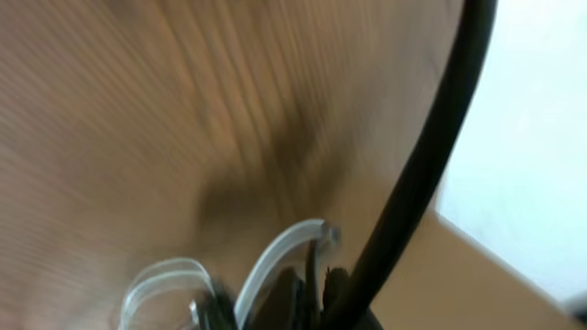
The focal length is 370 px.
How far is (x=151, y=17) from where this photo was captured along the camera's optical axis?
0.18 meters

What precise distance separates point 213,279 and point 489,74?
0.44m

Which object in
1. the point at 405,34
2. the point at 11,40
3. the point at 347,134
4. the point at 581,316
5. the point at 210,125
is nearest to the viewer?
the point at 11,40

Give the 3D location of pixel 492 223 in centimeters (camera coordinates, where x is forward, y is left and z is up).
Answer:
(79.2, -43.9, -12.9)

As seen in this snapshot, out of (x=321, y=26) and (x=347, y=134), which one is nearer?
(x=321, y=26)

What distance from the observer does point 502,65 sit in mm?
466

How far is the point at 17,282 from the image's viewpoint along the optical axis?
0.733 ft

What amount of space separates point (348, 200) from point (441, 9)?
0.851 feet

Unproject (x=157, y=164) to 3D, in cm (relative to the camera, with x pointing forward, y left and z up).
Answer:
(24.1, 8.6, 0.0)

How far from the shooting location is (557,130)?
47.1cm

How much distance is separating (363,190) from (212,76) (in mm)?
335

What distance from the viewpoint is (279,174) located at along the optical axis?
34.6 centimetres

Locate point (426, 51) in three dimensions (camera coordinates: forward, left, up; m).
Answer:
(0.399, -0.148, 0.126)

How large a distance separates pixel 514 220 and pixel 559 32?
447mm

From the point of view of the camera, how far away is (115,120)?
8.00 inches

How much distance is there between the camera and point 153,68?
0.20m

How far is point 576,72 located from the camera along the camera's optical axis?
0.39m

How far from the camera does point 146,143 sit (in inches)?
8.90

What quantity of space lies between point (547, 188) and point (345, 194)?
351 mm

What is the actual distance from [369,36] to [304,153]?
0.12 metres

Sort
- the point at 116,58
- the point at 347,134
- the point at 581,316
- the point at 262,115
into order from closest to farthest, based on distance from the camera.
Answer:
the point at 116,58 → the point at 262,115 → the point at 347,134 → the point at 581,316

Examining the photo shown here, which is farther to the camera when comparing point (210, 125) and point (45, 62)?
point (210, 125)

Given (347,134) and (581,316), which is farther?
(581,316)
